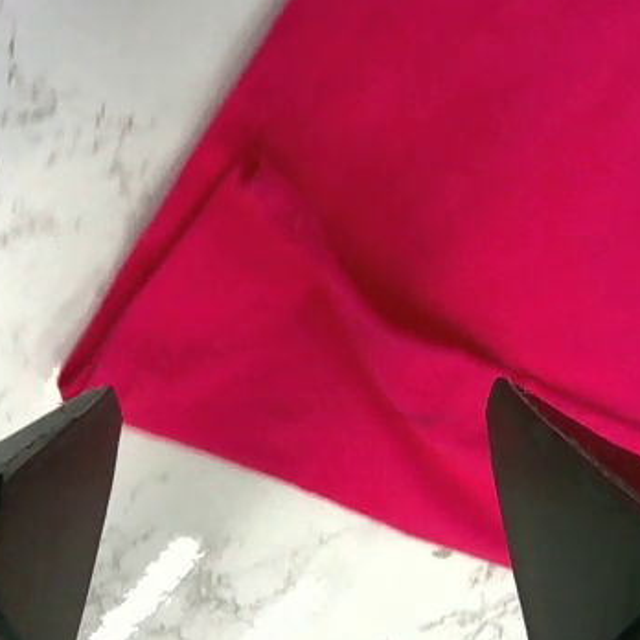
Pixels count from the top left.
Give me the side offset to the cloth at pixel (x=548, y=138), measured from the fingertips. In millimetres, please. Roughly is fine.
82 millimetres right

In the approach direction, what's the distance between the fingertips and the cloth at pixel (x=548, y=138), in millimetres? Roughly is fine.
115 millimetres

